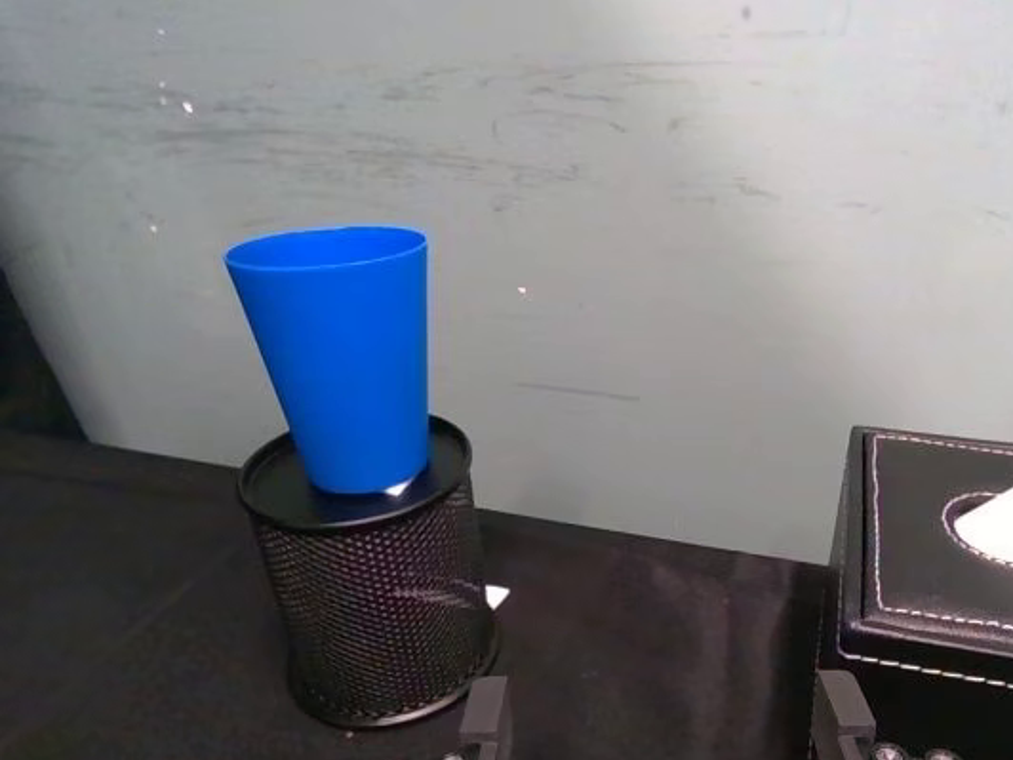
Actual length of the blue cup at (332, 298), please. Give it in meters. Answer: 0.092
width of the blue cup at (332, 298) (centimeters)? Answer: 5.0
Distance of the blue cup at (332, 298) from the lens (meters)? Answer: 0.219
